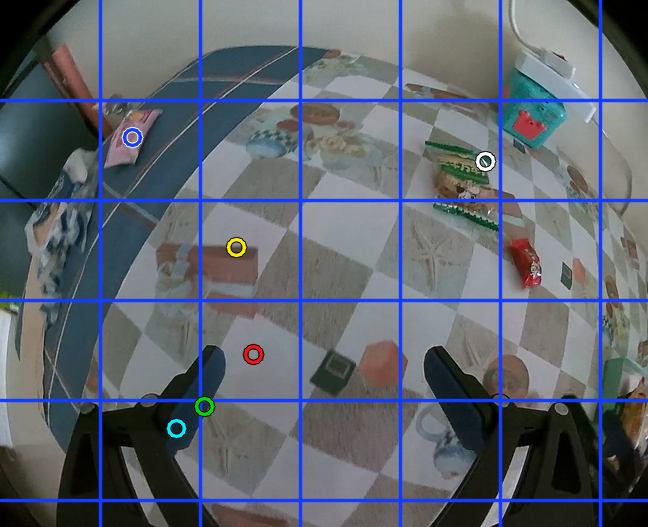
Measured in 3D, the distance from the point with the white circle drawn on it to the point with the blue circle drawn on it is 38.0 centimetres.
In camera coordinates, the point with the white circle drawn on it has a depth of 17.3 centimetres.
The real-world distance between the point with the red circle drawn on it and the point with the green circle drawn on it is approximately 7.0 centimetres.
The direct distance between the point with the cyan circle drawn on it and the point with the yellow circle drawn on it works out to 13.4 centimetres.
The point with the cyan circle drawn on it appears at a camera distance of 5.8 centimetres.
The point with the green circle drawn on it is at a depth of 8.0 centimetres.
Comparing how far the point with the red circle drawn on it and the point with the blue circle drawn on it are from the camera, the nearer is the point with the red circle drawn on it.
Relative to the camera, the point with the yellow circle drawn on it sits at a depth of 17.2 centimetres.
